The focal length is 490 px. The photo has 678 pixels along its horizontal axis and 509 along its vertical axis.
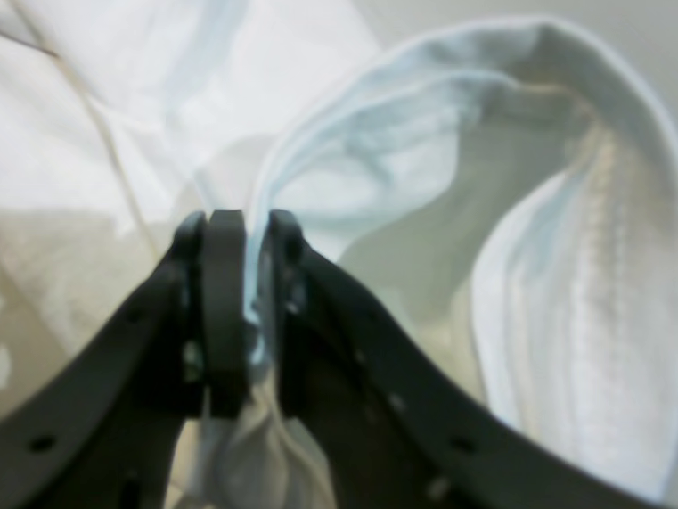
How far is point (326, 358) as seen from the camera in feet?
0.287

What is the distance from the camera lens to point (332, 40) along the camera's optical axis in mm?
184

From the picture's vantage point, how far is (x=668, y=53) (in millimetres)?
215

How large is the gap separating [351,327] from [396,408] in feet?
0.065

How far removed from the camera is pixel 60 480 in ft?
0.157

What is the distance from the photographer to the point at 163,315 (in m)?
0.082

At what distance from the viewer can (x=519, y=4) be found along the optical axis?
204mm

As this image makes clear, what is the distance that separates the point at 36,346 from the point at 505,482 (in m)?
0.174

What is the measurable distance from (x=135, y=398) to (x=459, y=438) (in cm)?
4.5

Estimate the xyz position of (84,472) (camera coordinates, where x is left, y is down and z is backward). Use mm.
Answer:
(29, 25, -52)

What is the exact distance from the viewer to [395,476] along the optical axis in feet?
0.210

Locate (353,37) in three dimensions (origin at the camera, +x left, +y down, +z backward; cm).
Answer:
(-0.5, -8.1, -18.7)

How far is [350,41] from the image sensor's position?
7.35 inches

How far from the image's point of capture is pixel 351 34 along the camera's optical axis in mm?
187

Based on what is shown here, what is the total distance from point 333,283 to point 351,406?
2.5 cm

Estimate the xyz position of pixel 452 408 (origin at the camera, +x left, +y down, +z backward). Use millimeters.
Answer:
(-15, 21, -66)
